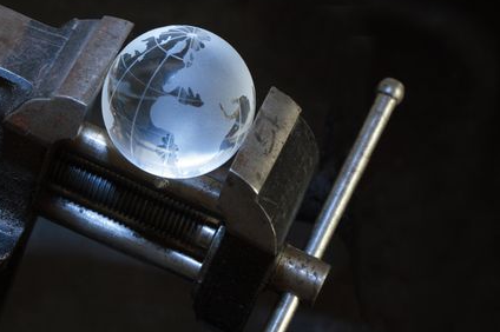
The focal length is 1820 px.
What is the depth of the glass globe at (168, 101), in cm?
71.5
